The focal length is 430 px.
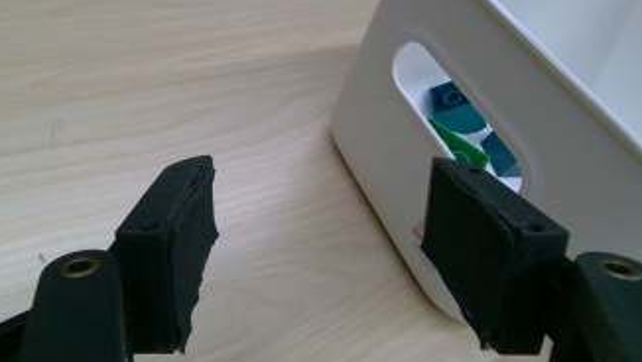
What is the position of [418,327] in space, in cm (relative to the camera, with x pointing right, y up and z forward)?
(5.3, -8.1, 24.2)

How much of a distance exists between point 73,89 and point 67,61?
25 mm

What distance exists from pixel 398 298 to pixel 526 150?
0.390 feet

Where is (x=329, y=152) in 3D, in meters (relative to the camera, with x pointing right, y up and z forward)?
(0.005, 0.020, 0.292)

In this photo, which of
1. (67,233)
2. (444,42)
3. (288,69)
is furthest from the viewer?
(288,69)

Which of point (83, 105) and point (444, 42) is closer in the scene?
point (444, 42)

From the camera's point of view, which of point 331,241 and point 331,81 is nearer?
point 331,241

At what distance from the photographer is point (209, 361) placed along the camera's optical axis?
0.200 m

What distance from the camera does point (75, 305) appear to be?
0.060 metres

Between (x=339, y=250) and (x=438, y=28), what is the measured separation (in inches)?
5.22

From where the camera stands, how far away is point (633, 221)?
0.145 meters

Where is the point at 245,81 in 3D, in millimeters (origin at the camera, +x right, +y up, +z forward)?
(-55, 72, 304)

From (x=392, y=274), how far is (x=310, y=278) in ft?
0.167

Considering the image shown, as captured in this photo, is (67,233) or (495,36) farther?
(67,233)

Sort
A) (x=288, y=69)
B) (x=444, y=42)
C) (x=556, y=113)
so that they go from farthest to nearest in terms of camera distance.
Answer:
(x=288, y=69)
(x=444, y=42)
(x=556, y=113)

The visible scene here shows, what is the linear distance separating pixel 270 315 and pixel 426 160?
0.111 meters

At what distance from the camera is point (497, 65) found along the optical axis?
164 mm

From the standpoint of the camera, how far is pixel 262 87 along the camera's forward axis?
30.6cm

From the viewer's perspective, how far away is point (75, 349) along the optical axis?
0.171 ft

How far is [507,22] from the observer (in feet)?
0.505

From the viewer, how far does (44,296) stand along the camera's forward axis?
0.201 feet

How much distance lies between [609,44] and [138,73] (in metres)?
0.362

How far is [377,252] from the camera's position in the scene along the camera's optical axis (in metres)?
0.261
